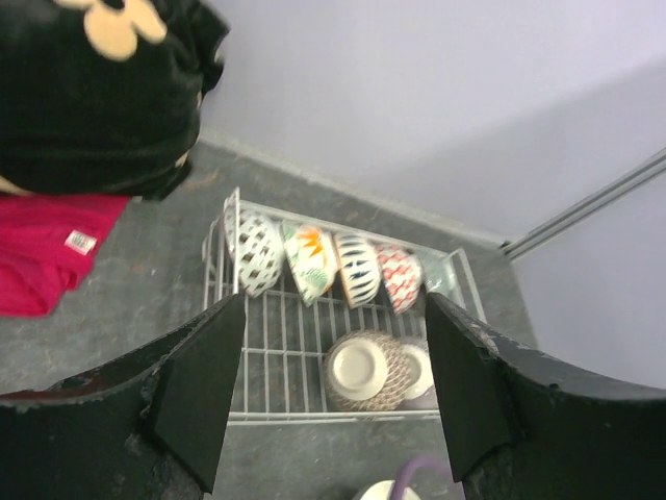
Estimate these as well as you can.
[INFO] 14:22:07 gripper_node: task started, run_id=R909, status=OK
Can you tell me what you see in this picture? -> Between my two dark gripper fingers is a wire rack holding patterned bowls and cups on a grey surface, with dark and red fabric items to the left and a pale wall behind.
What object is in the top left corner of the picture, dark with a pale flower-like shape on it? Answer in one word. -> Cushion
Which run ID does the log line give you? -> The run ID is R909.
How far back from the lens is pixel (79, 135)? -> 41.9 centimetres
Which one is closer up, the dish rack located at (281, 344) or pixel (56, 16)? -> pixel (56, 16)
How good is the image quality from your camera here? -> The picture is fairly soft and a little grainy, but the main objects can still be made out.
